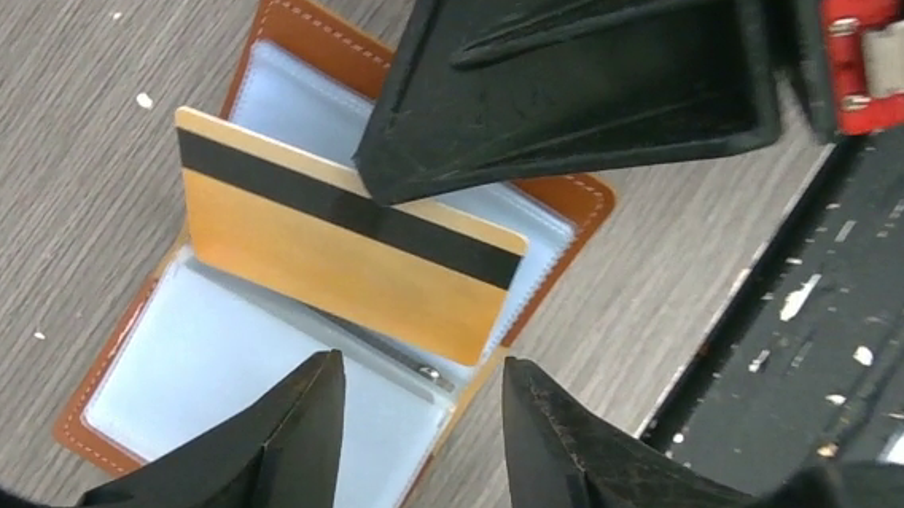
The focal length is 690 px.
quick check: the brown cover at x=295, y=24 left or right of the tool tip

left

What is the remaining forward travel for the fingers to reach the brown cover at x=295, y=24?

77 mm

